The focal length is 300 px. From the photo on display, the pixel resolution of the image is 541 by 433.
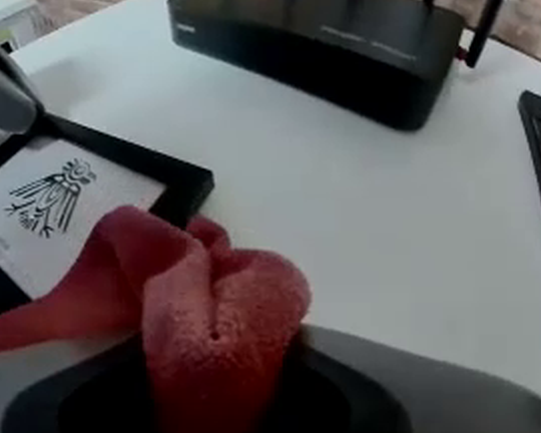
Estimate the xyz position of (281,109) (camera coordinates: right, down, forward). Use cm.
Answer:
(0.9, -7.7, 21.0)

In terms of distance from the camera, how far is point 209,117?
20.1cm

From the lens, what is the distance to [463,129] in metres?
0.212

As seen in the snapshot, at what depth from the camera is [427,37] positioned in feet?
0.659

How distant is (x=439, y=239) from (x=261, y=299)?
11.5cm

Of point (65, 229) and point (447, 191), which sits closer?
point (65, 229)

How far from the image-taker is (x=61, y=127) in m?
0.168

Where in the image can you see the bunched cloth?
[201, 333]

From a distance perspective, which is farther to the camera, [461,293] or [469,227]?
[469,227]

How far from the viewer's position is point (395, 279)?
0.145m

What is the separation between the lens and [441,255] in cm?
15.4

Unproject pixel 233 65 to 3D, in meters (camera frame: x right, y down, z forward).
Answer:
(-0.030, -0.132, 0.241)

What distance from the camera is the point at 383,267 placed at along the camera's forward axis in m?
0.148

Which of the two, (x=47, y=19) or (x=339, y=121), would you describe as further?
(x=47, y=19)

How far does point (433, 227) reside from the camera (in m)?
0.163

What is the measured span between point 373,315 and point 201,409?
87 mm

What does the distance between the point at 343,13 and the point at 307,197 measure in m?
0.169

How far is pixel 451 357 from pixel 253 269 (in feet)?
0.331
